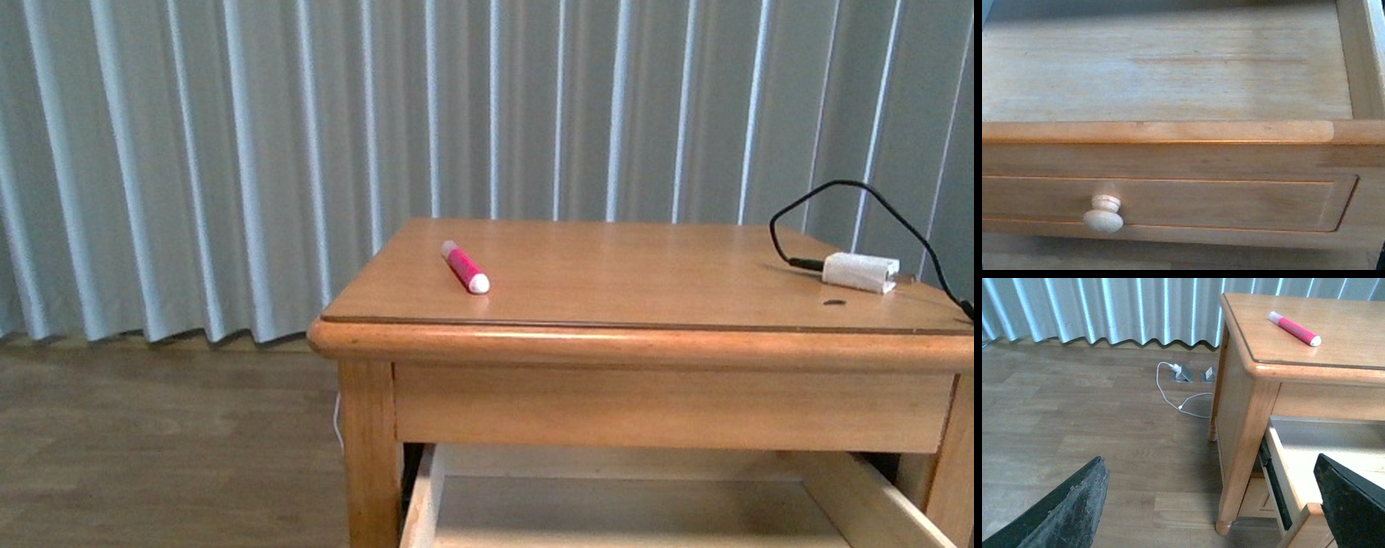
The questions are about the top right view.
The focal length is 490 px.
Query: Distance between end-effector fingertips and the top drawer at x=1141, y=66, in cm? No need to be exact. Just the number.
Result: 32
